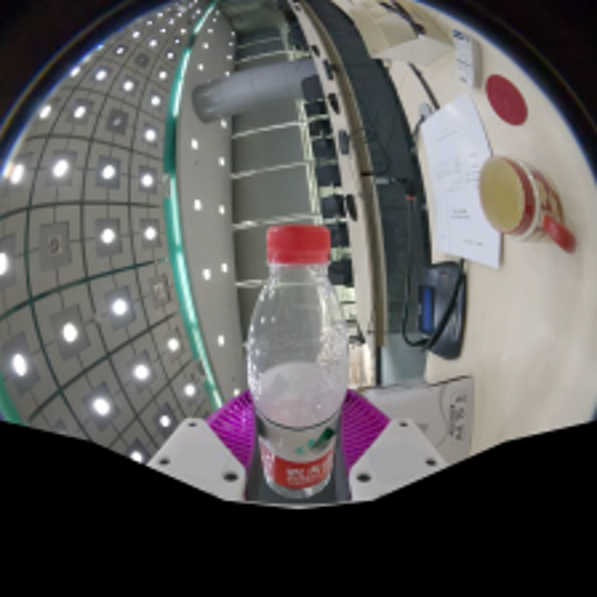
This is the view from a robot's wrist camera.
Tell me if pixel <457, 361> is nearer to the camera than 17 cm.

no

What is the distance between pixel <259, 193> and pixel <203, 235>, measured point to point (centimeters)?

201 cm

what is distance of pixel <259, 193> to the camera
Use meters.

5.04 m

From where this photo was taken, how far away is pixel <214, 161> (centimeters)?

406 cm

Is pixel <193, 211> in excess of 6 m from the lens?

no

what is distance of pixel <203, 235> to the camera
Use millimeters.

3765 mm

